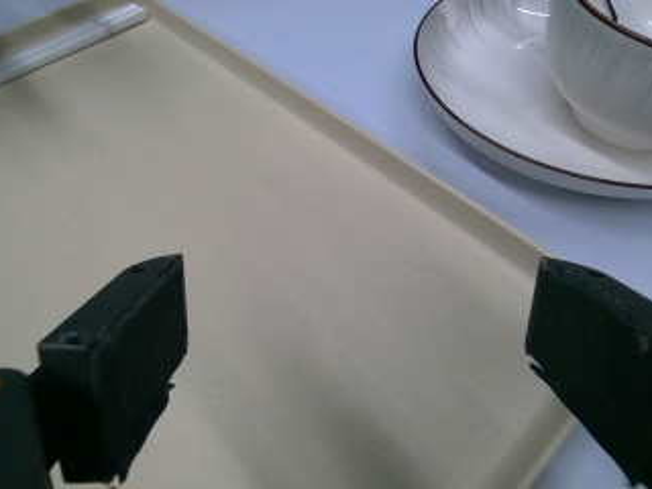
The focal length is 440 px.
### Is the surface at 581,166 out past 40 centimetres from the camera?
nope

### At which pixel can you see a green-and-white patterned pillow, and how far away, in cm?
No green-and-white patterned pillow in view, so I can't say.

### How far away does the surface at 25,125 sit from the point where this was shot? A rough figure will do.
25 centimetres, roughly.

